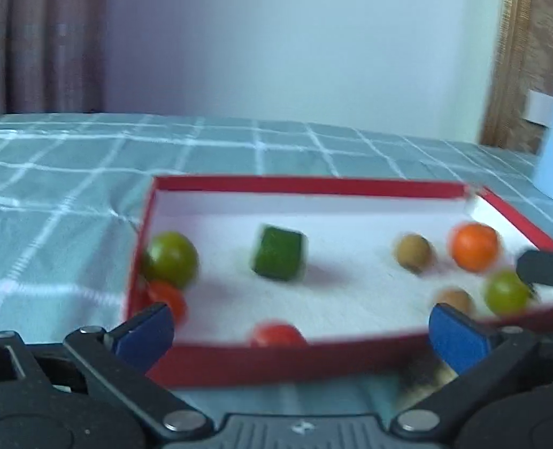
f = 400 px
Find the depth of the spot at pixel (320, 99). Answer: roughly 1136 mm
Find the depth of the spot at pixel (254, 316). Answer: roughly 226 mm
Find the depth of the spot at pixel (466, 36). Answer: roughly 965 mm
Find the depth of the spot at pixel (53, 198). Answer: roughly 326 mm
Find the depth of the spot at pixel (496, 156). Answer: roughly 672 mm
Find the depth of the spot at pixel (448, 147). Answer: roughly 668 mm
